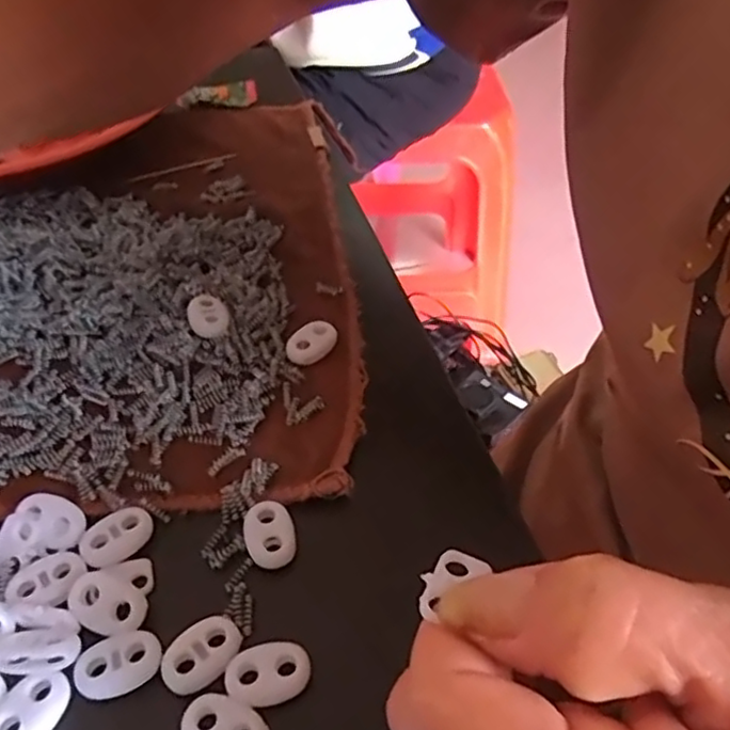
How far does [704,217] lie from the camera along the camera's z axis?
19.5cm

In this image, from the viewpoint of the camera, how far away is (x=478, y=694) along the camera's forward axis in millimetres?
118

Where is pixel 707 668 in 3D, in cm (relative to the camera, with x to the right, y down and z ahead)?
(5.6, 5.0, 11.1)

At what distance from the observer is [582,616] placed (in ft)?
0.380

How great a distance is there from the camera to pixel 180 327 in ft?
0.882

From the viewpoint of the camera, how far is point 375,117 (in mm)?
946

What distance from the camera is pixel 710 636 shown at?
0.114m

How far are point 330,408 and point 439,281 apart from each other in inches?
38.59

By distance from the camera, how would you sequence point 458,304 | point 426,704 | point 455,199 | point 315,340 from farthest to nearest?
point 455,199, point 458,304, point 315,340, point 426,704

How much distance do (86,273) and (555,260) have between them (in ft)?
4.354

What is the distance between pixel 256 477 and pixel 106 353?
0.085 meters

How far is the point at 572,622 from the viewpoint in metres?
0.117

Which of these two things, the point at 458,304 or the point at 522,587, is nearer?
the point at 522,587

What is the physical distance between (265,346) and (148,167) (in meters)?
0.154

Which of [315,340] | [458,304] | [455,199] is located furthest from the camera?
[455,199]

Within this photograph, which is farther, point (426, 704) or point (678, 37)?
point (678, 37)

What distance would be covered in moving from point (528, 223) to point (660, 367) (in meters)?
1.304

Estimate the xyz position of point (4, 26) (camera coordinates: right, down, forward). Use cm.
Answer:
(-11.2, -10.5, 21.2)

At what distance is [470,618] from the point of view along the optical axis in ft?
0.434

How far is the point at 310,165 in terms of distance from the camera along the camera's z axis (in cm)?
37.1

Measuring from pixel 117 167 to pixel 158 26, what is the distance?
12.3cm

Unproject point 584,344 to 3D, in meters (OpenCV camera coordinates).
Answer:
(0.482, -0.046, 1.502)

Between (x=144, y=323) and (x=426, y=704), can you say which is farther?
(x=144, y=323)
